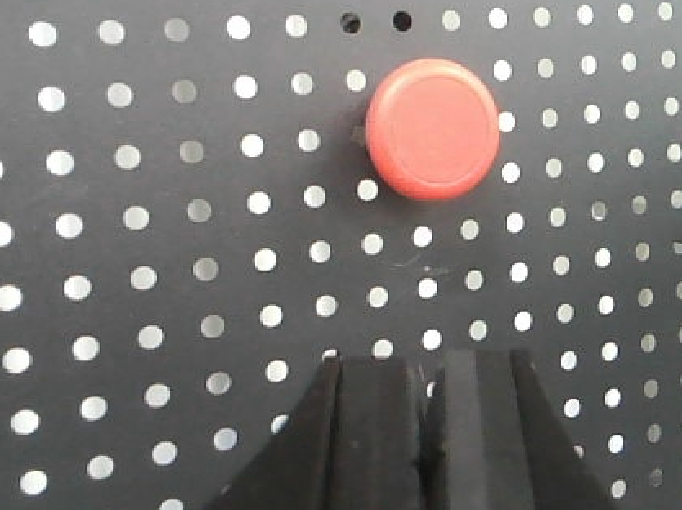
teleop here, will the red button at column 434, row 129 fit between the pads at 7.5 cm open? yes
What distance is the red button at column 434, row 129 from the camera at? 22.5 cm
